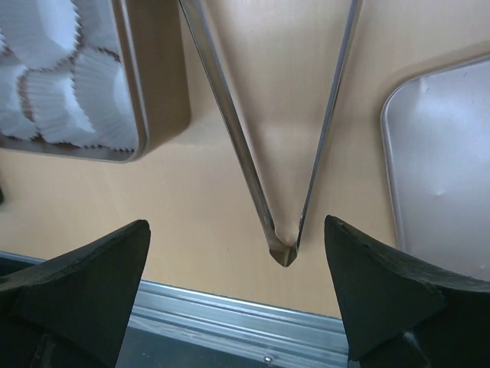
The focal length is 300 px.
How far should the end effector advance along its axis to be level with the paper cup at pixel [101, 86] in centimeters? Roughly is fine.
Answer:
About 12 cm.
